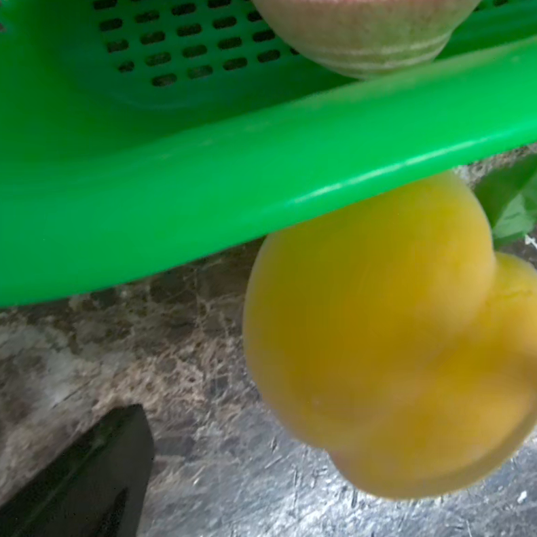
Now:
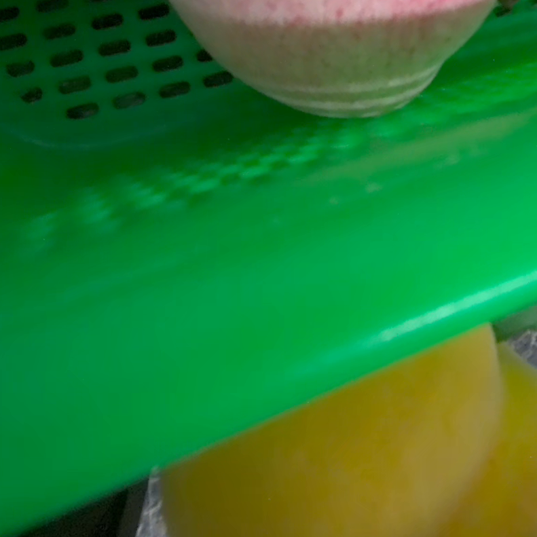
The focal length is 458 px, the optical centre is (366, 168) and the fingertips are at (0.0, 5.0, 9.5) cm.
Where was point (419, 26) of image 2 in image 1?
[433, 1]
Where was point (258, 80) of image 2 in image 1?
[313, 46]
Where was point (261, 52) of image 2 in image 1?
[318, 23]
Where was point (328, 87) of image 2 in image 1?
[366, 50]
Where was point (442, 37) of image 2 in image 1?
[451, 10]
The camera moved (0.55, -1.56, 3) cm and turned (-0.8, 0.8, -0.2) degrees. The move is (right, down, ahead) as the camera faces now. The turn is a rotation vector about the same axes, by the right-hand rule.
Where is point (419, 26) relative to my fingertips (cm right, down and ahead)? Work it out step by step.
Same point in image 1: (433, 1)
Lens distortion: small, but non-square pixels can throw off triangulation
Estimated depth ~ 7.5 cm
Right of the camera = (x - centre x) * depth / focal length = (419 - 366) * 7.5 / 458 = 0.9 cm
Down from the camera = (y - centre y) * depth / focal length = (26 - 168) * 7.5 / 458 = -2.3 cm
Offset = (right, down, depth) - fingertips = (0.9, -2.3, 7.5) - (0.0, 5.0, 9.5) = (0.9, -7.3, -2.0) cm
If I closed now, would that point be between the fingertips? no
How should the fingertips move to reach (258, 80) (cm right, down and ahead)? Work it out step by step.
Same point in image 1: (313, 46)
Lens distortion: small
Without the rotation = (313, 46) rotated by (0.8, -0.8, 0.2) degrees = (307, 39)
Shift in x = 307 - 258 = 49 px
Pixels from centre = 307 - 366 = -59 px
Depth = (focal length * move right - pixels from centre * move ahead) / shift = (458 * 0.55 - (-59) * 3) / 49 = (251.9 - (-177)) / 49 = 428.9 / 49 = 8.8 cm
Right of the camera = (x - centre x) * depth / focal length = (258 - 366) * 8.8 / 458 = -2.1 cm
Down from the camera = (y - centre y) * depth / focal length = (80 - 168) * 8.8 / 458 = -1.7 cm
Offset = (right, down, depth) - fingertips = (-2.1, -1.7, 8.8) - (0.0, 5.0, 9.5) = (-2.1, -6.7, -0.7) cm
If I closed now, would that point be between the fingertips? no
